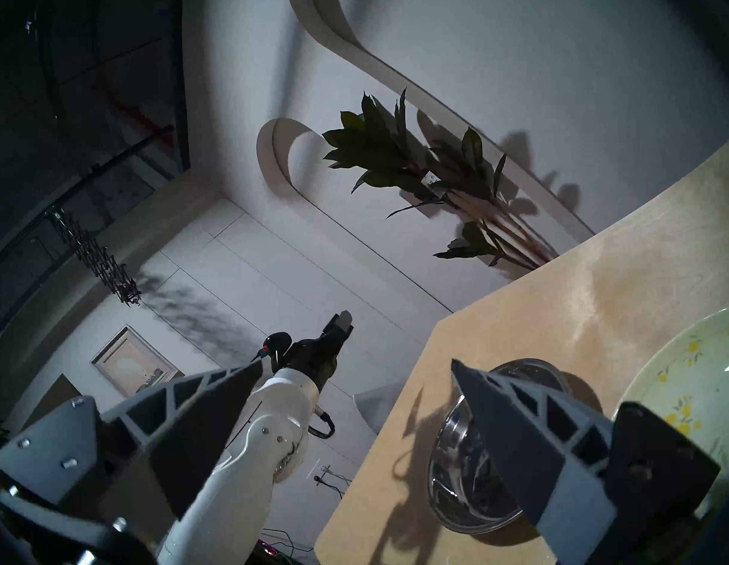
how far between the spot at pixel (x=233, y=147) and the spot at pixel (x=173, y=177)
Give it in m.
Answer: 1.07
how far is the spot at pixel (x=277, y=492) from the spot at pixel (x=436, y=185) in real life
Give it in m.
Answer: 2.21
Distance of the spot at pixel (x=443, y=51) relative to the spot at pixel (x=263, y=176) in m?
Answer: 1.55
